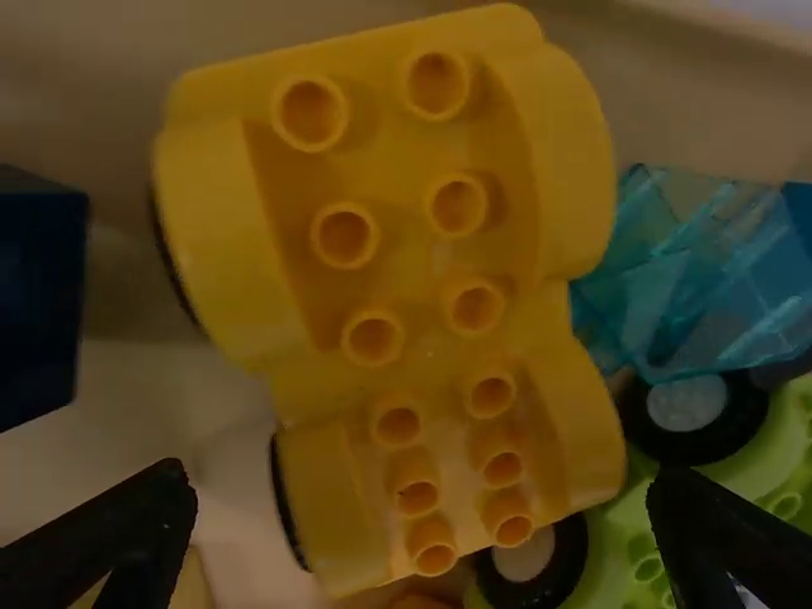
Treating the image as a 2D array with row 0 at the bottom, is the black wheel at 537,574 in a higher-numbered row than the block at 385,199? no
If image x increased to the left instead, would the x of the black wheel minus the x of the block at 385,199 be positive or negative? negative
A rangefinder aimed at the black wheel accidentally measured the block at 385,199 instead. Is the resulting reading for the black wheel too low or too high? too low
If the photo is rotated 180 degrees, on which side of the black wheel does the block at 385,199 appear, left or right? right
